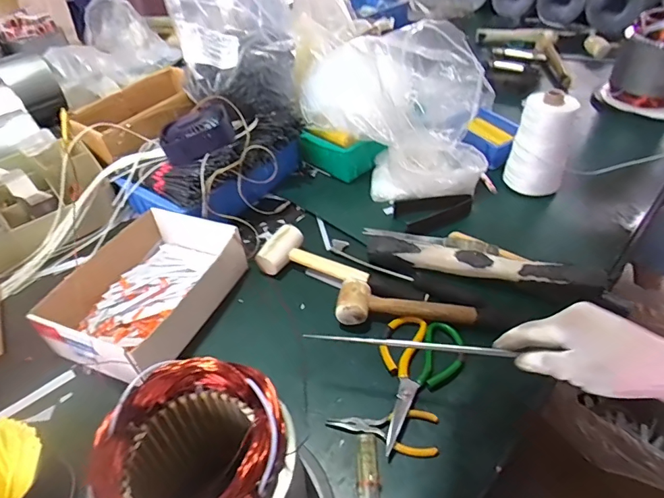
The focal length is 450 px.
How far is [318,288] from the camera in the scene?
0.670m

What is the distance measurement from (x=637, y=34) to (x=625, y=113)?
188mm

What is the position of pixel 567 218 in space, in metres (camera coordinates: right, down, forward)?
(0.404, -0.052, 0.766)

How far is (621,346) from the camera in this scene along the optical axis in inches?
15.50

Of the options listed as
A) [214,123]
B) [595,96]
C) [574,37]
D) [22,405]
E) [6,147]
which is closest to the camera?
[22,405]

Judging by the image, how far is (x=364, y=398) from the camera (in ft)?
1.752

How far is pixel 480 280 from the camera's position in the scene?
0.639 meters

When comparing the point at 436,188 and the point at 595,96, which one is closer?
the point at 436,188

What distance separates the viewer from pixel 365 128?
0.776 metres

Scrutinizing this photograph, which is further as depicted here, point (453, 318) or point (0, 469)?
point (453, 318)

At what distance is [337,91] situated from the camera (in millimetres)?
805

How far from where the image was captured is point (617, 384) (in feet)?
1.275

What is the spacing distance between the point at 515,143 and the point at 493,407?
480mm

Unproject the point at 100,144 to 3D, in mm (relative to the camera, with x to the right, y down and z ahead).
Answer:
(-418, -189, 805)

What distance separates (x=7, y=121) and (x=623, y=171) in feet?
3.847

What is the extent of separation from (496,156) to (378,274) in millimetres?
377

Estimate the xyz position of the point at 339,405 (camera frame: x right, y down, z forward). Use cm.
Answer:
(0.8, 18.7, 53.1)

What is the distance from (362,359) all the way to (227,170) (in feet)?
1.211

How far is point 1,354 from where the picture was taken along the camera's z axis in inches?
24.34

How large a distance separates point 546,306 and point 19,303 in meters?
0.783

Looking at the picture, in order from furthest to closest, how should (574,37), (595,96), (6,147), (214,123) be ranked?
(574,37)
(595,96)
(6,147)
(214,123)

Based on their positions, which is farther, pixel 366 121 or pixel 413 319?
pixel 366 121

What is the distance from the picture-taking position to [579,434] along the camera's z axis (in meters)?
0.818
